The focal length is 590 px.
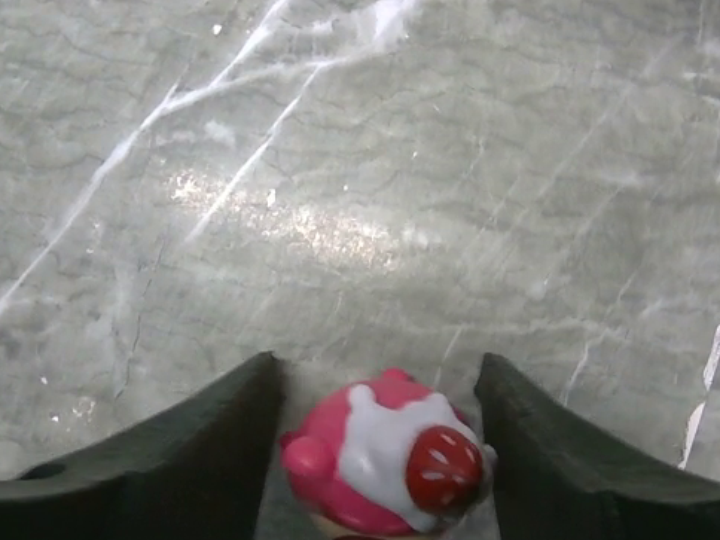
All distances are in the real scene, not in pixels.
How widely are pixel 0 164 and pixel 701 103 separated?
19.2 centimetres

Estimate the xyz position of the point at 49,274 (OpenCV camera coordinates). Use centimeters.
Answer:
(-8.3, 0.1, 16.1)

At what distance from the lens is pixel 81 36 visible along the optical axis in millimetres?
169

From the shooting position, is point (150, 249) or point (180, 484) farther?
point (150, 249)

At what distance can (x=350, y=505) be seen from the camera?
0.364 ft

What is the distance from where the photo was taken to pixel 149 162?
163 mm

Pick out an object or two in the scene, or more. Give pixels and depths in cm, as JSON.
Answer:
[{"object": "pink-red round toy", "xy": [384, 476], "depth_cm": 11.0}]

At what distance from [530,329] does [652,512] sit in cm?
10.6

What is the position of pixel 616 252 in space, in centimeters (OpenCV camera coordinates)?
(6.8, -0.5, 15.1)

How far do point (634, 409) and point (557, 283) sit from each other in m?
0.039

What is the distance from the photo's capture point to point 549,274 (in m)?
0.152

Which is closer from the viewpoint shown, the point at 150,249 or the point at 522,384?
the point at 522,384

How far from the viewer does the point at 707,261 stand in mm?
149

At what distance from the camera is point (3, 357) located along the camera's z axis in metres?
0.160

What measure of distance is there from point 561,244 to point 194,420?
102 mm

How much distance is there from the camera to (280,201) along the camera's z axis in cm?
15.9

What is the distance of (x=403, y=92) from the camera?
0.161 metres

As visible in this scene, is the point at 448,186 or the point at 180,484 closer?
the point at 180,484
